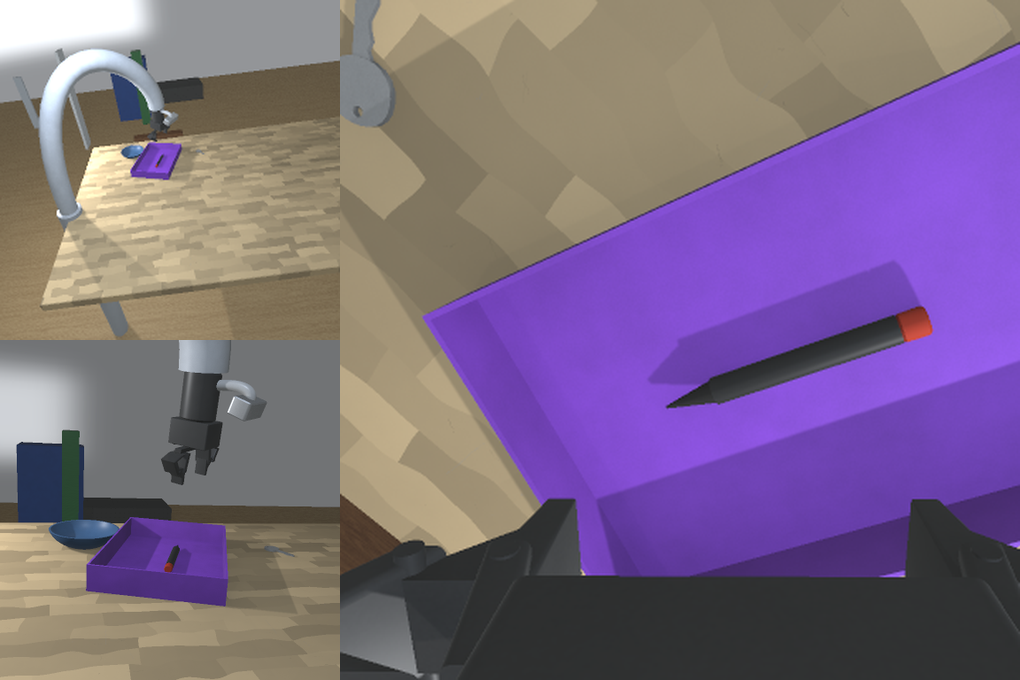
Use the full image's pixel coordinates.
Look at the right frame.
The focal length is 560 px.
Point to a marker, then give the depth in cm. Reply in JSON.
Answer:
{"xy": [812, 358], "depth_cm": 21.4}

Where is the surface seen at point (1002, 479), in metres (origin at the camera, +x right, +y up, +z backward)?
(0.139, -0.060, -0.228)

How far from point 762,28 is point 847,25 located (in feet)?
0.096

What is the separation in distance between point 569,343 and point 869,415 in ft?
0.431

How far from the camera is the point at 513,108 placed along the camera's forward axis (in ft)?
0.715

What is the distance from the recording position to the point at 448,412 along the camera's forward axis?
0.895ft

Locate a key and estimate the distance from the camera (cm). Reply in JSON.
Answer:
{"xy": [359, 67], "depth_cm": 22.1}

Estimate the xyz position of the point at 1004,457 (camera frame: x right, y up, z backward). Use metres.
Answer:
(0.137, -0.050, -0.224)

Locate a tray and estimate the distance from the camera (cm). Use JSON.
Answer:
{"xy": [840, 243], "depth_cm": 20.8}

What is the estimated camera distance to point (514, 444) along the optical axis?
233 mm

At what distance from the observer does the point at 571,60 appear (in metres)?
0.208

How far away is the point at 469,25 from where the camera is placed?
0.211 metres

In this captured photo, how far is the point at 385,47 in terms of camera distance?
21.9cm

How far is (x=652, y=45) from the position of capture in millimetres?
200

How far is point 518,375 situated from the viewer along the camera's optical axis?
0.252 m
